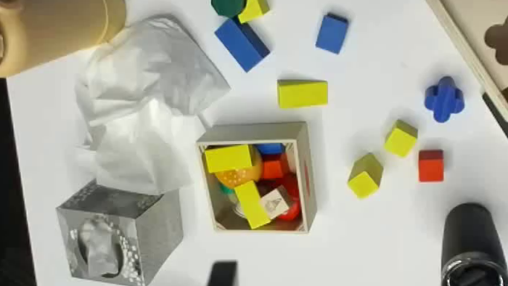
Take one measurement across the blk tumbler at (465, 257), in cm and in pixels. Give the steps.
Actual size ≈ 6.4 cm
Edges: (441, 257), (504, 257)
Size in the image = 504 - 441 = 63 px
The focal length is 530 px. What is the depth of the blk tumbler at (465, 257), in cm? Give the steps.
Distance = focal length · actual size / size in the image = 530 · 6.4 / 63 = 53.8 cm
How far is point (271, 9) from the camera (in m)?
0.628
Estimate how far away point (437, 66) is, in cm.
61.4
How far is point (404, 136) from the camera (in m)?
0.633
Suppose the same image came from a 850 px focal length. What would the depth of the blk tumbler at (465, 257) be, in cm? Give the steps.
Distance = focal length · actual size / size in the image = 850 · 6.4 / 63 = 86.3 cm
